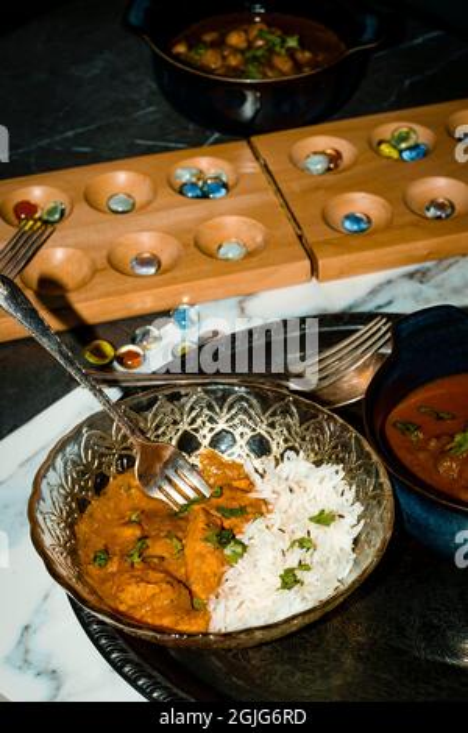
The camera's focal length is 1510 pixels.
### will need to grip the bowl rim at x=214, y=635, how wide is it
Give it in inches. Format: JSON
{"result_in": 5.9}

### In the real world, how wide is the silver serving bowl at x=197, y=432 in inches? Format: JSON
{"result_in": 6.7}

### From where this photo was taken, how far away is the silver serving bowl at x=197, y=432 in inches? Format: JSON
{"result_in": 29.7}

